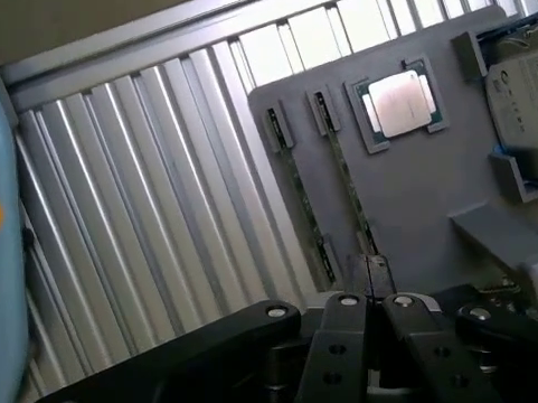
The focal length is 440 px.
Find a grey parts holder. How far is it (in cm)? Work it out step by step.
Pixel: (415, 178)
Endpoints: (289, 211), (497, 139)
Size in pixels = sqrt((497 - 289)^2 + (211 - 139)^2) = 220 px
Physical size ≈ 17.0 cm
Distance from the camera = focal length * physical size / size in pixels = 440 * 17.0 / 220 = 34.0 cm
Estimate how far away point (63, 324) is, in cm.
34.7
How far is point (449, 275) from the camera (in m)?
0.343
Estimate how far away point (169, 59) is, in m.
0.339
